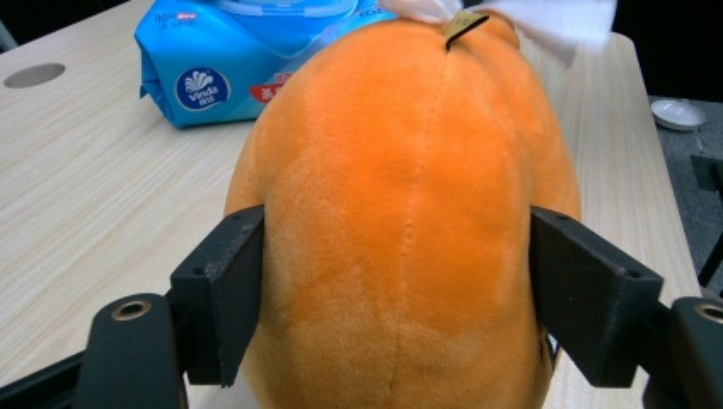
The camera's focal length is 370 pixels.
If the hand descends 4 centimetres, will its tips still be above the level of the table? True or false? True.
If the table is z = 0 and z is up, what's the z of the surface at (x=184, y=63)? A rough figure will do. Approximately 5 centimetres.
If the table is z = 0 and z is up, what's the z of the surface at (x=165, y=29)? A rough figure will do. Approximately 7 centimetres.
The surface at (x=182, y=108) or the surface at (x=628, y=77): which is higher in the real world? The surface at (x=182, y=108).
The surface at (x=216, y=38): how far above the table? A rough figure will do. Approximately 6 centimetres.
